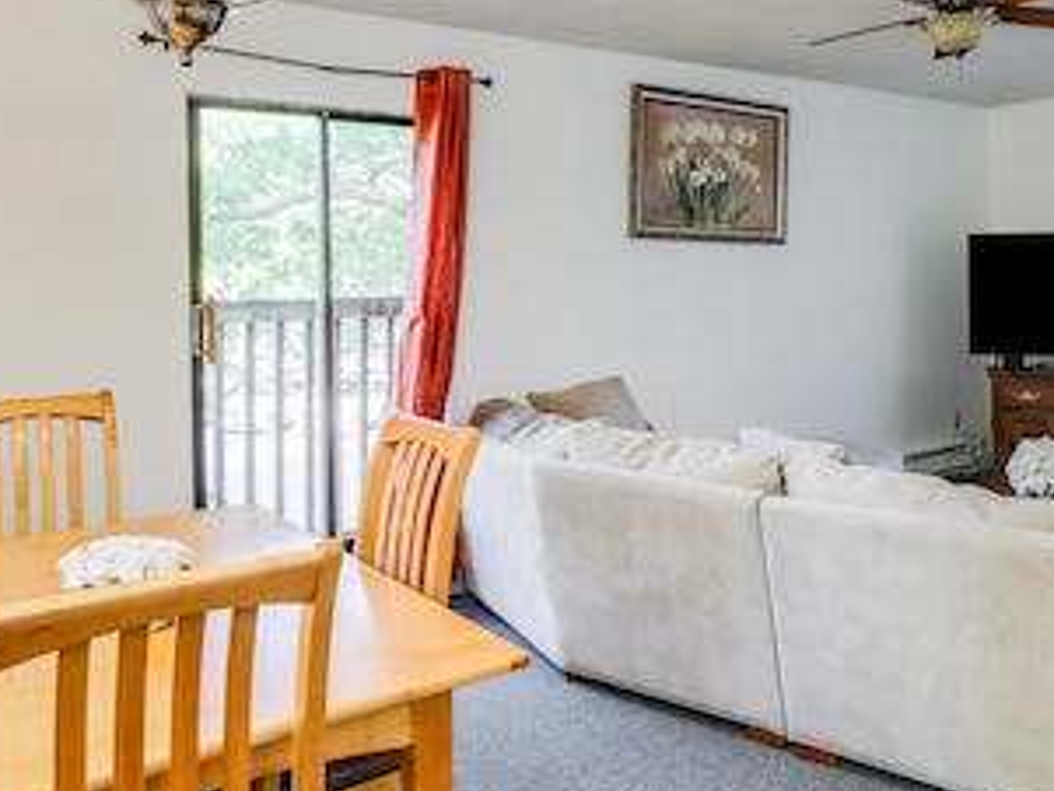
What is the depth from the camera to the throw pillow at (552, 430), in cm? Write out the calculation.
Edges: (516, 408), (600, 423)
Physical span across the line of sight ≈ 29.6 cm
Apparent span = √((600 − 516)² + (423 − 408)²) = 85 px
Focal length ≈ 1030 px
Depth = focal length × physical span / apparent span = 1030 × 29.6 / 85 = 358.7 cm
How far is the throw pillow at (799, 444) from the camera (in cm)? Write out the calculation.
Edges: (736, 434), (848, 458)
Physical span across the line of sight ≈ 33.1 cm
Apparent span = √((848 − 736)² + (458 − 434)²) = 115 px
Depth = focal length × physical span / apparent span = 1030 × 33.1 / 115 = 296.5 cm
